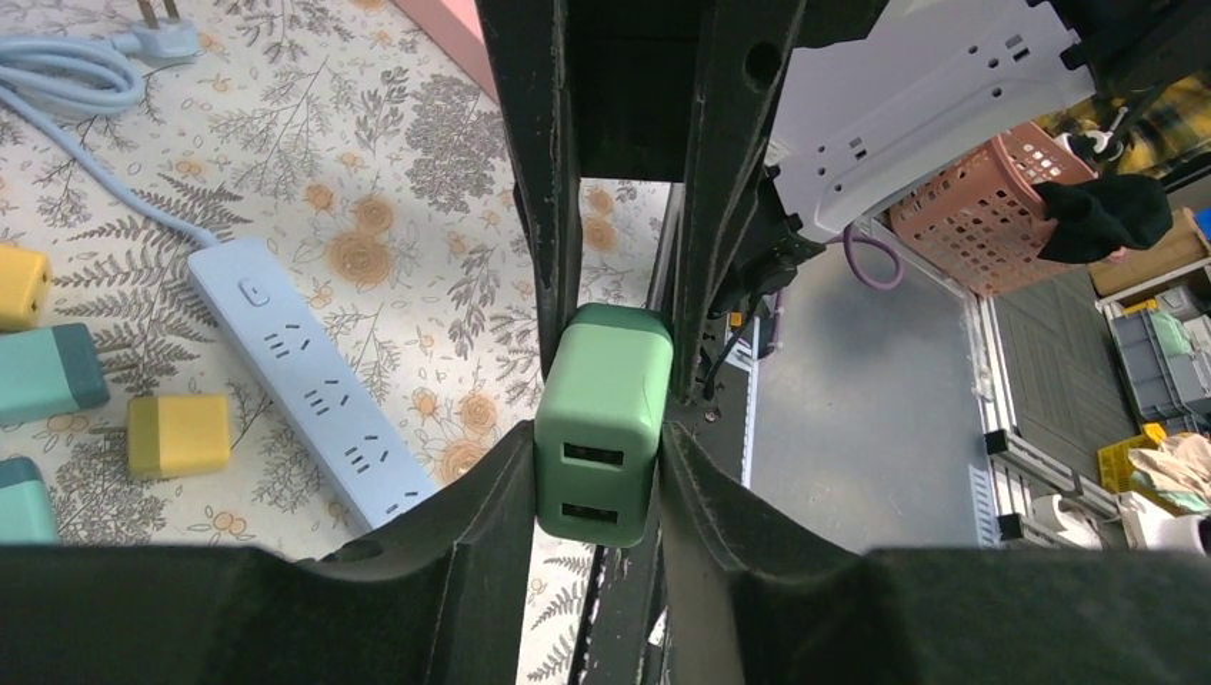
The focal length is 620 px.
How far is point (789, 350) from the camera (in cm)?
65.5
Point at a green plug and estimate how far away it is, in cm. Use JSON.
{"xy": [599, 420], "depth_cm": 12.2}
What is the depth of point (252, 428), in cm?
36.6
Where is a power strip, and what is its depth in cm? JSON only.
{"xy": [330, 410], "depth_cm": 36.6}
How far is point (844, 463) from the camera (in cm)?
62.7
